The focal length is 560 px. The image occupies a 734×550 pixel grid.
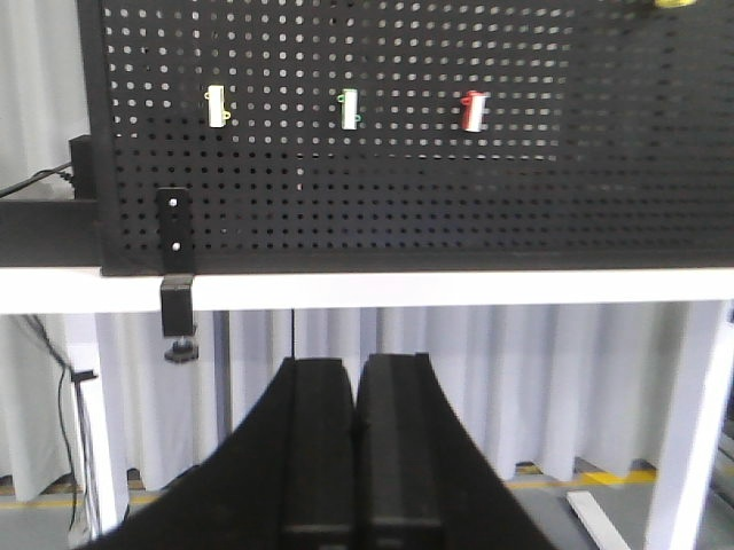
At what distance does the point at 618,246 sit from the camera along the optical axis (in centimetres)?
66.0

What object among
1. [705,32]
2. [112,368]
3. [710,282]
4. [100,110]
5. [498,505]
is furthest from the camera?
[112,368]

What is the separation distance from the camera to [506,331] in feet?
4.616

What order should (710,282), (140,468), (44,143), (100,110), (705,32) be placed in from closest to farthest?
(100,110), (705,32), (710,282), (44,143), (140,468)

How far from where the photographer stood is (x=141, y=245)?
1.934 ft

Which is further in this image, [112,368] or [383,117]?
[112,368]

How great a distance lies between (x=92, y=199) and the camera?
606 millimetres

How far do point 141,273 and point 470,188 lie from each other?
362 mm

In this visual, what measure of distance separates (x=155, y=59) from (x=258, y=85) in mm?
98

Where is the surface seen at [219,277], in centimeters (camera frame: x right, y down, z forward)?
(-14.3, 2.9, 59.9)

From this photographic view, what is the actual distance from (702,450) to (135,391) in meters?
1.202

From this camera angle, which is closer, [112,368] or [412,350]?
[112,368]

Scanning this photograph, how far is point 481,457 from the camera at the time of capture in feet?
0.276

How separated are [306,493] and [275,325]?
49.99 inches

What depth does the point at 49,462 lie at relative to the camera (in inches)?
55.65

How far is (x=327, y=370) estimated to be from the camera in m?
0.111

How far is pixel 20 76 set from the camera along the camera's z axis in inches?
46.27

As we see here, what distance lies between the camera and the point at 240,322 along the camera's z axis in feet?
4.330

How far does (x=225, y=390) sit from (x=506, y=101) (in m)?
1.053

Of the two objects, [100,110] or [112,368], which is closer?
[100,110]

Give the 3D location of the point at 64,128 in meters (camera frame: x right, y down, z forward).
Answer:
(-0.612, -0.256, 1.202)

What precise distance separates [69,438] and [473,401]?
3.320 ft

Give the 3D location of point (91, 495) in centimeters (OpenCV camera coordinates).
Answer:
(-42.4, 39.5, 91.5)
